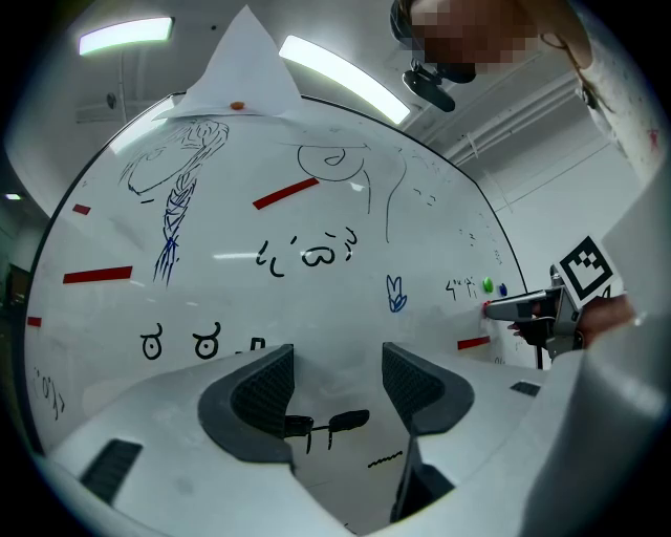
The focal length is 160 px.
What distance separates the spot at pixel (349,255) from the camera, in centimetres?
14.7 centimetres.

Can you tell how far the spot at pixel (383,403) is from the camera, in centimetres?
10.5 centimetres.

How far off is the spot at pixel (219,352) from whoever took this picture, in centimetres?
8.3 centimetres.

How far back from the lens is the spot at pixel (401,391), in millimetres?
68 millimetres.

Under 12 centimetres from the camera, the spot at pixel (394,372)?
Yes.

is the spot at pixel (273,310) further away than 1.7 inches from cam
Yes.

